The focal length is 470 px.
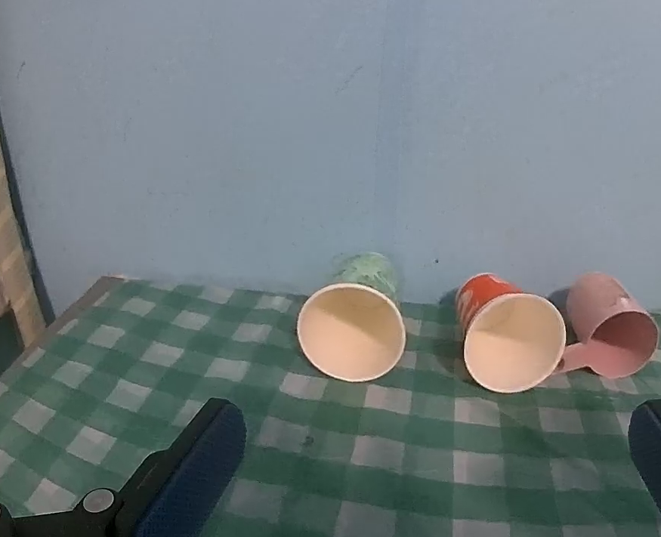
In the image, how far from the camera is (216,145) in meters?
0.472

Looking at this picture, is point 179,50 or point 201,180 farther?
point 201,180

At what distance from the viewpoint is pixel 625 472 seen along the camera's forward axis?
26.2 cm

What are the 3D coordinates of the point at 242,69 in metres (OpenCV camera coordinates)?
(-0.096, -0.197, 0.436)

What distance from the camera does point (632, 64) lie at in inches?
14.39

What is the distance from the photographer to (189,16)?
0.419m

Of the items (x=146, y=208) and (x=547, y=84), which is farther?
(x=146, y=208)

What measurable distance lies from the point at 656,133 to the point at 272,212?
42.6cm

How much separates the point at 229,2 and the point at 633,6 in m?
0.412

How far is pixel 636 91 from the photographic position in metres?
0.377

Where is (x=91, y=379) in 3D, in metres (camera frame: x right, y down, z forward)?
(-0.220, 0.096, 0.370)

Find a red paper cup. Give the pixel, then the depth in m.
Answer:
[508, 342], 0.377 m

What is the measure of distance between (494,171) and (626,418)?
0.893 ft

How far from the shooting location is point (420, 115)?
429 millimetres

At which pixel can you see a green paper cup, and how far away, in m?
[353, 318], 0.396 m

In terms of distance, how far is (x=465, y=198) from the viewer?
45.7cm

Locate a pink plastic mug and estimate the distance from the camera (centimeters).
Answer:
(615, 336), 39.0 centimeters

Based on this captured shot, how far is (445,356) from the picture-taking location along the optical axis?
1.357ft

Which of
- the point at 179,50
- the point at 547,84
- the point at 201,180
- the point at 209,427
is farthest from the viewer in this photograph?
the point at 201,180

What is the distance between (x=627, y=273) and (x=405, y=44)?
36.0 centimetres
